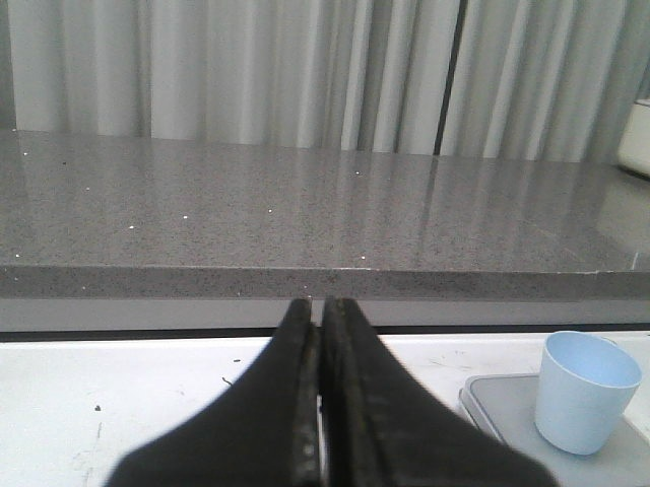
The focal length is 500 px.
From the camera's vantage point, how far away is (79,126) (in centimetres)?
113.7

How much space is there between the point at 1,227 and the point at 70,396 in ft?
0.844

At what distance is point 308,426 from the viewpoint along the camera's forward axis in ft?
0.240

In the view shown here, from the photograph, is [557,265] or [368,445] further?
[557,265]

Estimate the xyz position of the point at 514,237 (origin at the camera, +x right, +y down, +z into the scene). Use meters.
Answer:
(0.281, 0.025, 0.746)

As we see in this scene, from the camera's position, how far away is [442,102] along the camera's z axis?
1.218m

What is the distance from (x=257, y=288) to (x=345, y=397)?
1.696 ft

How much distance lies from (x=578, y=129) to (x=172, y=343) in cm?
117.1

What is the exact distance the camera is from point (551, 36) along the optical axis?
1207 mm

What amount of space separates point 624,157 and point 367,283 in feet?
3.126

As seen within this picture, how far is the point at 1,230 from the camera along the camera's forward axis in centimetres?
61.4

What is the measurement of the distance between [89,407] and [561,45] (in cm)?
122.0

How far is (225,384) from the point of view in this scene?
53.1cm

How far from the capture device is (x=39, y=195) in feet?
2.431

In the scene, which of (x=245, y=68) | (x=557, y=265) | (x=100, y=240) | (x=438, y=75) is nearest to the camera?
(x=100, y=240)

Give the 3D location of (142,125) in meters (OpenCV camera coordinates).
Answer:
(-0.429, -0.224, 1.173)

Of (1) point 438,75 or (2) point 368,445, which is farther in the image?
(1) point 438,75

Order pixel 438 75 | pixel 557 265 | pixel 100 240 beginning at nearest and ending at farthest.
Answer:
pixel 100 240 → pixel 557 265 → pixel 438 75

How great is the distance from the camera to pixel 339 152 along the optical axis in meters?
1.186

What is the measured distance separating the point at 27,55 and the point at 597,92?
132.5 centimetres

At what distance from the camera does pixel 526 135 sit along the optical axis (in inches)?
51.09

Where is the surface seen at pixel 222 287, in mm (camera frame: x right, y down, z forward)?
(-121, 78, 584)
